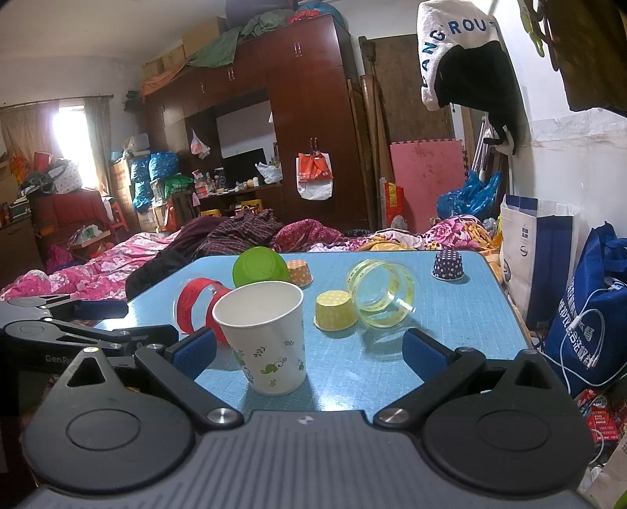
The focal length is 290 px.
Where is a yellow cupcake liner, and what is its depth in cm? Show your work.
Location: (337, 309)
Edge pixels: (331, 290), (337, 331)
Apparent span = sqrt((337 - 331)^2 + (331 - 290)^2) = 41 px
Real span: about 4.7 cm
Depth = focal length * real span / apparent span = 290 * 4.7 / 41 = 33.2 cm
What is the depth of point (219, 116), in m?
3.43
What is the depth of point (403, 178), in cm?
287.2
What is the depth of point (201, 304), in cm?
28.8
